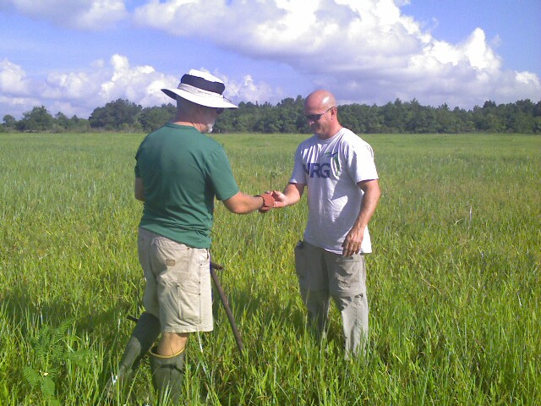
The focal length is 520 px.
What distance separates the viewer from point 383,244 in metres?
5.89

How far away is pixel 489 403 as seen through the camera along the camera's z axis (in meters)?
2.75

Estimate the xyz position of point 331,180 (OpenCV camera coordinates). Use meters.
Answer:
(0.38, -0.14, 3.28)

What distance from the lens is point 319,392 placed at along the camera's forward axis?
267 cm

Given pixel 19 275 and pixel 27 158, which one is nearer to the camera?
pixel 19 275

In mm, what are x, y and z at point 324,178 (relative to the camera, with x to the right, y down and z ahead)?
(340, -158, 3303)

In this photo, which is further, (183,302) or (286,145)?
(286,145)

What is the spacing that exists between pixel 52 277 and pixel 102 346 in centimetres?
140

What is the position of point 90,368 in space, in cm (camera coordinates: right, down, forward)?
(-97, 89, 281)

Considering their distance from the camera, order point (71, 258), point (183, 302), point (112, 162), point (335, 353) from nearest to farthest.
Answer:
point (183, 302) < point (335, 353) < point (71, 258) < point (112, 162)

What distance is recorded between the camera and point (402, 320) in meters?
3.47

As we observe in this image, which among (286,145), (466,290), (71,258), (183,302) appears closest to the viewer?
(183,302)

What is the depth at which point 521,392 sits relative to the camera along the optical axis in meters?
2.75

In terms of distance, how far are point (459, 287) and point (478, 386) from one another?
1.52 m

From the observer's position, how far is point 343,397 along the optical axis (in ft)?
9.04

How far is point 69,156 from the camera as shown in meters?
19.5

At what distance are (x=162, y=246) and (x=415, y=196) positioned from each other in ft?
25.5

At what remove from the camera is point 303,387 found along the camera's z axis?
9.04 ft

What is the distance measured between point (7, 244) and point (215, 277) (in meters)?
3.61

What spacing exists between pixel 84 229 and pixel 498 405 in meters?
5.08

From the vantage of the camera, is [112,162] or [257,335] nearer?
[257,335]

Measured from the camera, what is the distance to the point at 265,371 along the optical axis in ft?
10.1

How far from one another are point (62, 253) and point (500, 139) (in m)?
47.7
